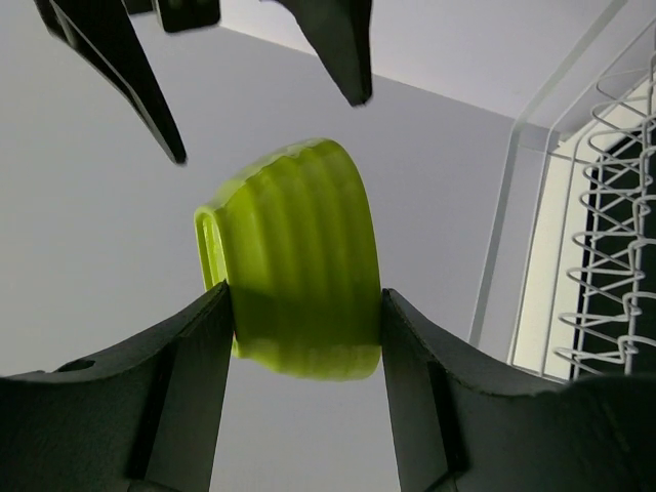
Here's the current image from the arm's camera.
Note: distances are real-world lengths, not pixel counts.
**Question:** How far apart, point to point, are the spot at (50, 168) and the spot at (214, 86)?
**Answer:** 0.288 metres

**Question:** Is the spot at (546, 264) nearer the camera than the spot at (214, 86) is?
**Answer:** Yes

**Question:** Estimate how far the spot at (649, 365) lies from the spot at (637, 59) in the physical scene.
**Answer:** 0.425 metres

